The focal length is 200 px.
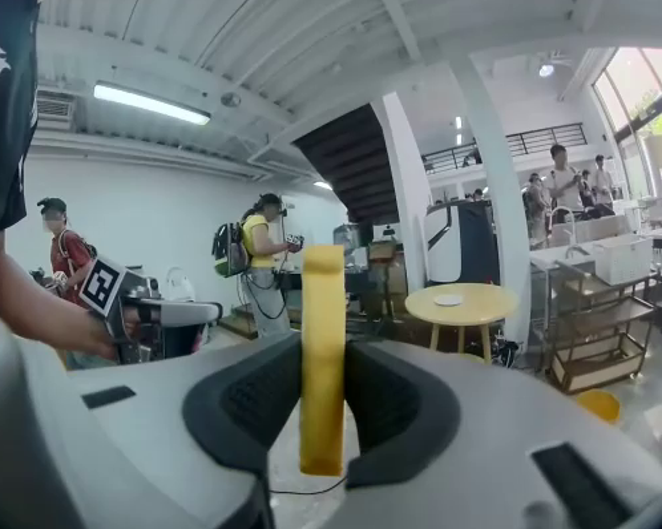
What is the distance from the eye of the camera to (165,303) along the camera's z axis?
0.689 ft

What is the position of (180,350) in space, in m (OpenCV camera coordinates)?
(-0.205, 0.125, 0.231)

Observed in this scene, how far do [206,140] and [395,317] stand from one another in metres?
3.375

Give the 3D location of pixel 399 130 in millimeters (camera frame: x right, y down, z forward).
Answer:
(870, -1624, 2089)

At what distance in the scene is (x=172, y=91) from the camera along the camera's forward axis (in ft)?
4.018

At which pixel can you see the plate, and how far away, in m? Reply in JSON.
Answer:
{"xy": [447, 298], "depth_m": 0.976}

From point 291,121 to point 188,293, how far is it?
8.731 feet

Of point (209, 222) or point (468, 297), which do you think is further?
point (209, 222)

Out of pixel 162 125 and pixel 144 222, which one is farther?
pixel 144 222

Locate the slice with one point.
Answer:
(323, 355)

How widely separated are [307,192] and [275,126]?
238.8 cm

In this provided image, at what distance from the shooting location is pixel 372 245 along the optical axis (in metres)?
2.529

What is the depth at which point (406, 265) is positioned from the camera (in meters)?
1.914

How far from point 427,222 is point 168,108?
2.808 metres

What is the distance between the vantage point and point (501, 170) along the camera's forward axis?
3.743ft

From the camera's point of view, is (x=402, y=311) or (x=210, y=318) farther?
(x=402, y=311)

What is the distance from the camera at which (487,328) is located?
0.844 metres

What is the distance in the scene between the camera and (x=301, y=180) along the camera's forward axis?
4.308 metres

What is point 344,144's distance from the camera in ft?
8.474
